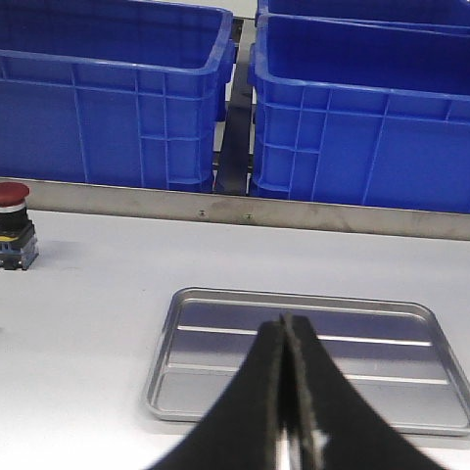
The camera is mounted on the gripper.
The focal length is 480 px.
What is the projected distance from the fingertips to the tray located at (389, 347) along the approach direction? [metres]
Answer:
0.247
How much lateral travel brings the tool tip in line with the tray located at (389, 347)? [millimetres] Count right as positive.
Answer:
90
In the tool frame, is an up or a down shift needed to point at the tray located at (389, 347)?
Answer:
down
